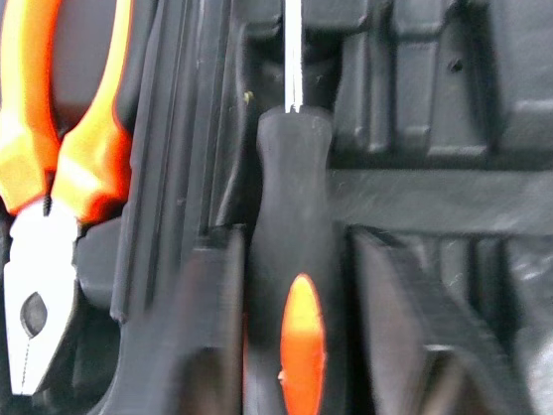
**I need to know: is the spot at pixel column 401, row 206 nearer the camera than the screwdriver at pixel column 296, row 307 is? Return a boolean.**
False

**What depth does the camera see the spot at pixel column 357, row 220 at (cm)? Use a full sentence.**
Looking through the camera, the spot at pixel column 357, row 220 is about 10.4 centimetres away.

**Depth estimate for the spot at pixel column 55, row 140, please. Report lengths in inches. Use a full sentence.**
The estimated depth of the spot at pixel column 55, row 140 from the camera is 4.5 inches.

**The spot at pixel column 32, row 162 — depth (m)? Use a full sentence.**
Along the camera's viewing axis, the spot at pixel column 32, row 162 is 0.108 metres out.

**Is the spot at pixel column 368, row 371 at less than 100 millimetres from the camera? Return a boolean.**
True

